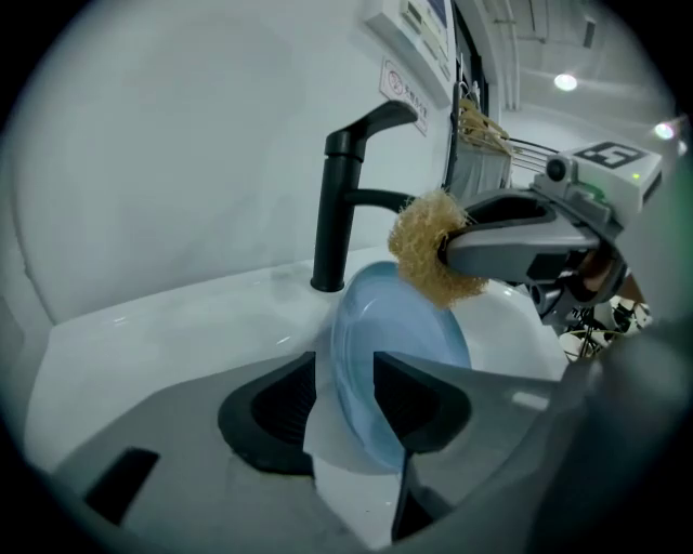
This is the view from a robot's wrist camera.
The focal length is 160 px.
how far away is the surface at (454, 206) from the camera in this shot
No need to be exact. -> 0.08 m
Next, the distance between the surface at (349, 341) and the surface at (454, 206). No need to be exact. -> 0.14 m
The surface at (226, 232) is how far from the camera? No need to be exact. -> 0.18 m
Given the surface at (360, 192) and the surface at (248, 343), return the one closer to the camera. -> the surface at (248, 343)
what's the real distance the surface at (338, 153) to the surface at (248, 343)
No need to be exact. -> 0.19 m
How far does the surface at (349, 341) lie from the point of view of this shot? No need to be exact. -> 0.15 m
